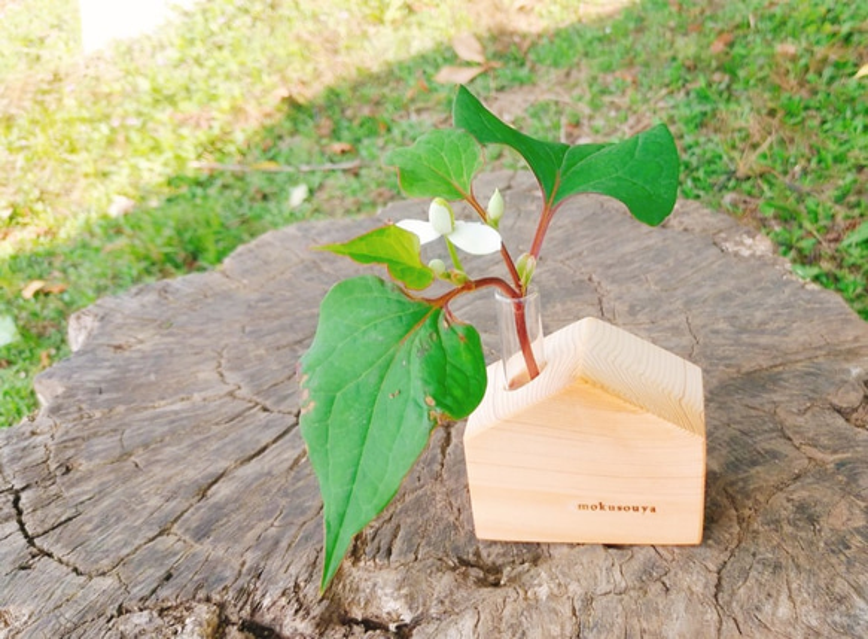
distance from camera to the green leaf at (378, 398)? 31.0 centimeters
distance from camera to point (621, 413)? 34.9 centimeters
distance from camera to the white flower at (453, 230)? 31.9 centimeters
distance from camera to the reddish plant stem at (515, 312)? 35.5 centimeters
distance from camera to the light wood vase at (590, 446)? 36.1 centimeters
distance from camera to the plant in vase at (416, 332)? 31.6 centimeters
